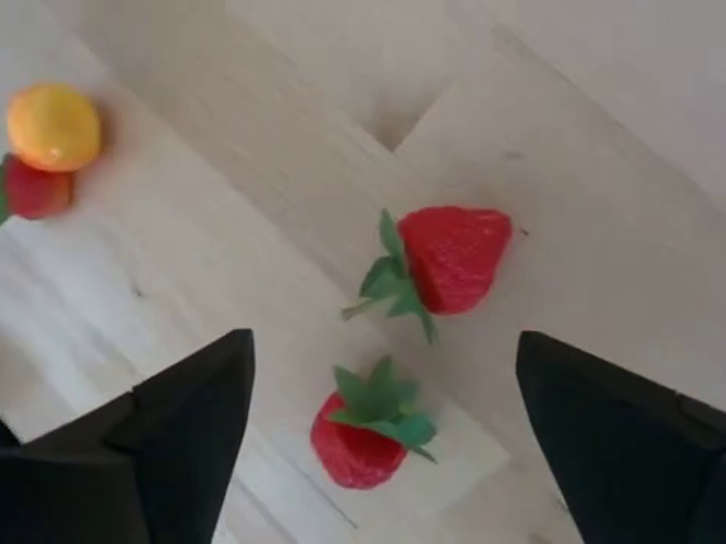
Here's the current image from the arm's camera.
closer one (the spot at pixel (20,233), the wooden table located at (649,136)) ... the wooden table located at (649,136)
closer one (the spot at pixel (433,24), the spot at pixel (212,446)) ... the spot at pixel (212,446)
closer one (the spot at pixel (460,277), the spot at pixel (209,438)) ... the spot at pixel (209,438)
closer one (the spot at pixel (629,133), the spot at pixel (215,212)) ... the spot at pixel (629,133)
